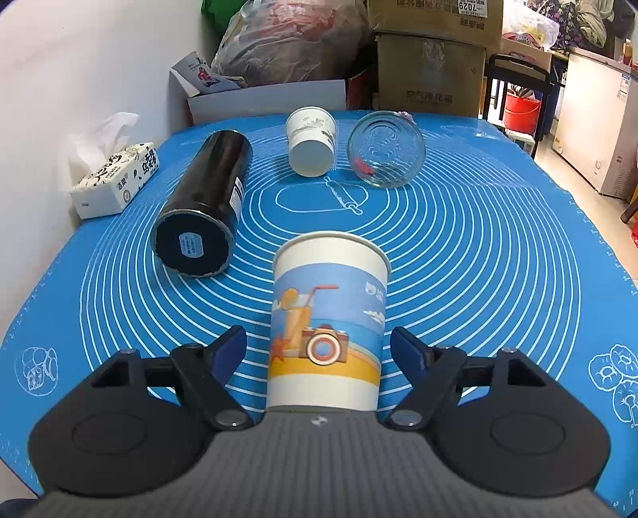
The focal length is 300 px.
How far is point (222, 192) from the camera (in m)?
0.230
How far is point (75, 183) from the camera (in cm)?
31.8
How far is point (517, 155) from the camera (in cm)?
39.2
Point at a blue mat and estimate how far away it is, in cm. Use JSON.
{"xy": [479, 255], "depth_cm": 23.3}
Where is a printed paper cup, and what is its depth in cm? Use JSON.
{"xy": [329, 319], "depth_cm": 12.7}
